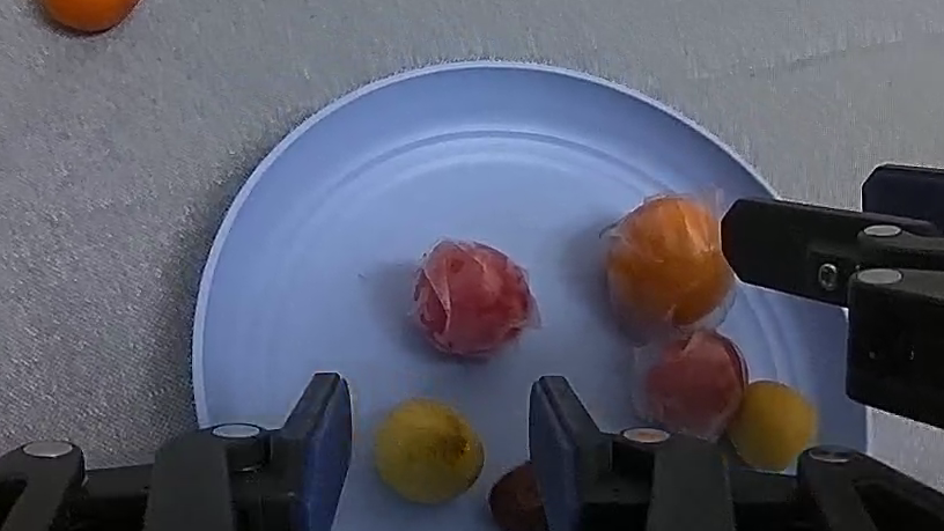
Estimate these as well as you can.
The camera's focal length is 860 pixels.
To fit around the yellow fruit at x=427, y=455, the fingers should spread 28 millimeters.
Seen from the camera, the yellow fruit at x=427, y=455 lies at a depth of 205 millimeters.
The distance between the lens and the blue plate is 281 millimeters.
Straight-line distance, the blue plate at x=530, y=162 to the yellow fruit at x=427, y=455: 111 millimeters.
